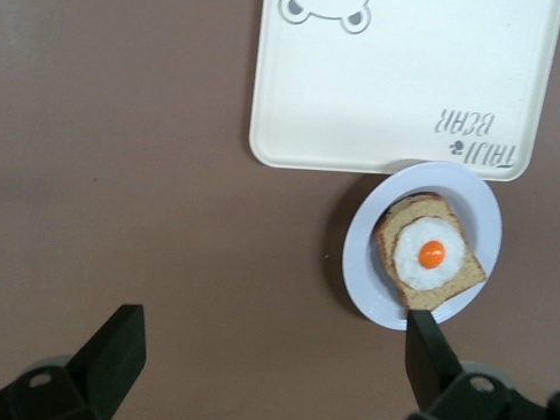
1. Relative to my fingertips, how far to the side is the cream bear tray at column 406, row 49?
right by 12.9cm
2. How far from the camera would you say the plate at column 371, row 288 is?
54.3cm
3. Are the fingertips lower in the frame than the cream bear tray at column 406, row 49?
yes
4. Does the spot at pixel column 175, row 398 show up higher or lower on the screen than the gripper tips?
lower
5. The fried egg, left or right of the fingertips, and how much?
right by 16.0cm
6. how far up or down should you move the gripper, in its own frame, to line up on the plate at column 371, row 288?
down by 12.2cm
